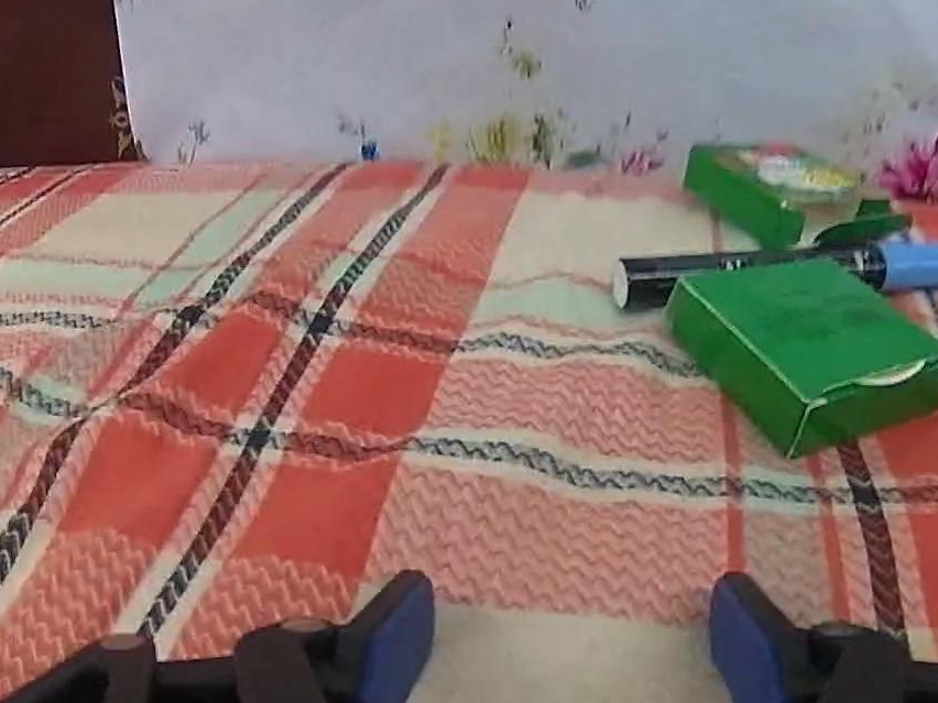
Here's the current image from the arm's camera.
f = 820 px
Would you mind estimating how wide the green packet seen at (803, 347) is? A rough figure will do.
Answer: 7 centimeters
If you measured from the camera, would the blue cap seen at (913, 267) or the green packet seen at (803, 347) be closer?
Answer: The green packet
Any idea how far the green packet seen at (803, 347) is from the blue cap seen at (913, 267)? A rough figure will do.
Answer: 9 centimeters
